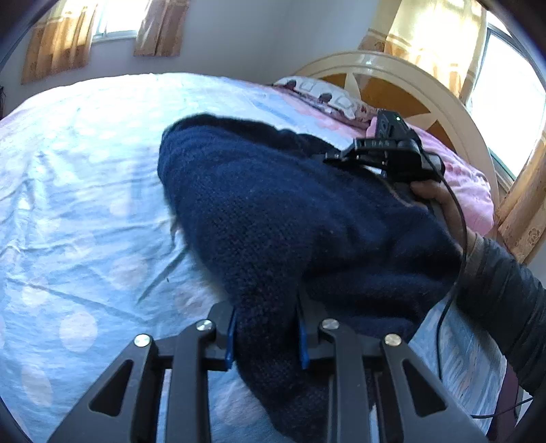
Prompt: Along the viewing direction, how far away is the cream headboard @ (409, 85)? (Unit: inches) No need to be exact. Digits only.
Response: 28

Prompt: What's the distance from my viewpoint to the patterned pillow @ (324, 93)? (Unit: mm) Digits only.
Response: 863

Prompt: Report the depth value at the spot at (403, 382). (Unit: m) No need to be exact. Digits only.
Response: 0.04

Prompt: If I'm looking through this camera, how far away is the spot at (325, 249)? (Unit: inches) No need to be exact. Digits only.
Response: 5

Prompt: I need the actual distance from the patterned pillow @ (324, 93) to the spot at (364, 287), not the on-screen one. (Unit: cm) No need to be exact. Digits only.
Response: 107

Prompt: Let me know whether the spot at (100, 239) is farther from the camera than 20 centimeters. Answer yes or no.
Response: no

